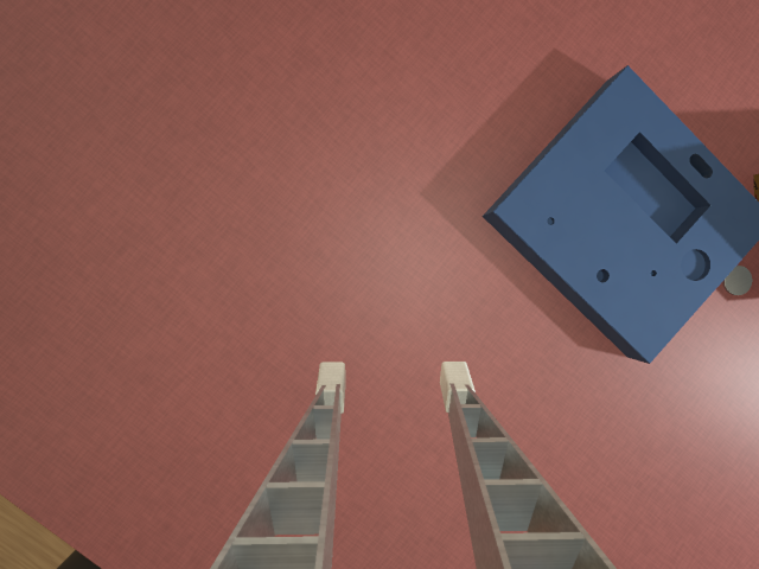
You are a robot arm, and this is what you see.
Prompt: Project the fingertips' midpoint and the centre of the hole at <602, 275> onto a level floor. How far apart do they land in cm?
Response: Approximately 15.5 centimeters

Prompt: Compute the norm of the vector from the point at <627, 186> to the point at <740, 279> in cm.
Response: Approximately 11.4 centimeters

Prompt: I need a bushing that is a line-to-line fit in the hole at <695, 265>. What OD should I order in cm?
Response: Approximately 2.1 centimeters

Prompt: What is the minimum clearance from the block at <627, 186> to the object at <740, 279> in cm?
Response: Approximately 1.2 centimeters

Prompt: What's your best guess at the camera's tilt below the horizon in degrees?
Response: Approximately 85 degrees

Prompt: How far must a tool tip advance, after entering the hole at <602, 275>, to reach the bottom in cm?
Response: Approximately 0.7 centimeters

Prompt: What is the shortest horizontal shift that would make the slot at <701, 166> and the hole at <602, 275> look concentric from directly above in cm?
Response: Approximately 10.0 centimeters

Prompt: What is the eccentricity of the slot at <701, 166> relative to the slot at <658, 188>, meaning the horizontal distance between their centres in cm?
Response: Approximately 3.4 centimeters

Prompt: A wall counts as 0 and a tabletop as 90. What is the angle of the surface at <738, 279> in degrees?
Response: Approximately 90 degrees

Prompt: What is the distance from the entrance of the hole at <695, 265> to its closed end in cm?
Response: Approximately 0.4 centimeters

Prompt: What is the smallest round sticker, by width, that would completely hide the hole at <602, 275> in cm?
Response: Approximately 0.9 centimeters

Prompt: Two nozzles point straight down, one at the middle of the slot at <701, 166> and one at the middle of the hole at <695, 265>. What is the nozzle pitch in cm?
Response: Approximately 6.6 centimeters

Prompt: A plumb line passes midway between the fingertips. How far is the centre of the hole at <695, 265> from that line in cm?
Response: Approximately 22.0 centimeters

